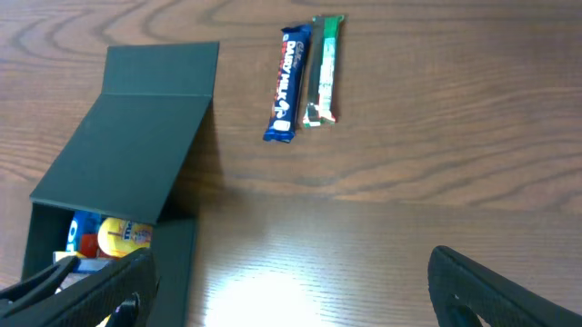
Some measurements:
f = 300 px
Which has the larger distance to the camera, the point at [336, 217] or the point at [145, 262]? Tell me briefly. Farther: the point at [336, 217]
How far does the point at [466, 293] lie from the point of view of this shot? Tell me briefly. It's roughly 76 mm from the lens.
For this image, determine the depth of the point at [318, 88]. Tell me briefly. It's roughly 338 mm from the lens.
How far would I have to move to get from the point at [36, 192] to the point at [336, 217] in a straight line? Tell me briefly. Approximately 384 mm.
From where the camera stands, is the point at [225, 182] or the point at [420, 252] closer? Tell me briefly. The point at [420, 252] is closer.
